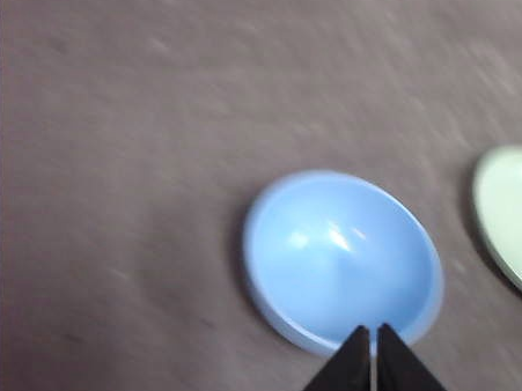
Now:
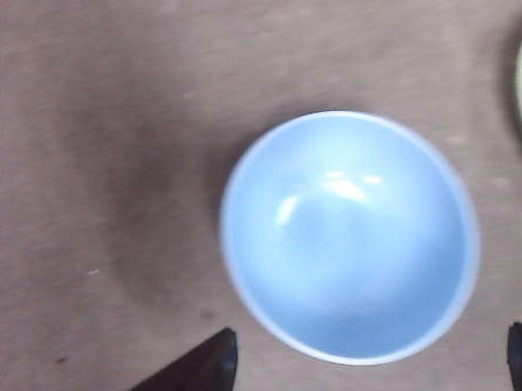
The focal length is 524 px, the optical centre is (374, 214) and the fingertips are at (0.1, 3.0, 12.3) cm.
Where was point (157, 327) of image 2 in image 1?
[166, 326]
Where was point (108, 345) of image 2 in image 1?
[121, 334]
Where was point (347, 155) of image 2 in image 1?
[345, 213]
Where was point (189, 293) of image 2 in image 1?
[197, 306]
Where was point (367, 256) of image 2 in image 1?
[347, 293]
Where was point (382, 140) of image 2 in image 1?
[374, 203]
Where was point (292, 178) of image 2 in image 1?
[301, 225]
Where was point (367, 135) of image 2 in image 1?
[363, 198]
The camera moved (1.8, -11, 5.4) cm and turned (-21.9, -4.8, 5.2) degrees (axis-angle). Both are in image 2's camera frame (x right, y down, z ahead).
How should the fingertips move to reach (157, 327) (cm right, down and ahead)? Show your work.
In image 1: (166, 326)
Lens distortion: small
Corrected for the turn = (166, 326) rotated by (21.9, 4.8, -5.2) degrees = (220, 139)
Shift in y = 139 - 327 = -188 px
Pixels from centre = 139 - 214 = -75 px
Depth = (focal length * move down - pixels from centre * move ahead) / shift = (524 * (-11) - (-75) * 5.4) / (-188) = (-5764 - (-405)) / (-188) = -5359 / (-188) = 28.5 cm
Right of the camera = (x - centre x) * depth / focal length = (157 - 374) * 28.5 / 524 = -11.8 cm
Down from the camera = (y - centre y) * depth / focal length = (327 - 214) * 28.5 / 524 = 6.1 cm
Offset = (right, down, depth) - fingertips = (-11.8, 6.1, 28.5) - (0.1, 3.0, 12.3) = (-11.9, 3.1, 16.2) cm
Is that point where the fingertips would close? no
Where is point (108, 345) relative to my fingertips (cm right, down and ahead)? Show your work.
In image 1: (121, 334)
Lens distortion: small
Corrected for the turn = (121, 334) rotated by (21.9, 4.8, -5.2) degrees = (180, 150)
Shift in y = 150 - 345 = -195 px
Pixels from centre = 150 - 214 = -64 px
Depth = (focal length * move down - pixels from centre * move ahead) / shift = (524 * (-11) - (-64) * 5.4) / (-195) = (-5764 - (-345.6)) / (-195) = -5418.4 / (-195) = 27.8 cm
Right of the camera: about -14.0 cm
Down from the camera: about 6.9 cm
Offset = (right, down, depth) - fingertips = (-14.0, 6.9, 27.8) - (0.1, 3.0, 12.3) = (-14.1, 3.9, 15.5) cm
Is that point where the fingertips would close? no
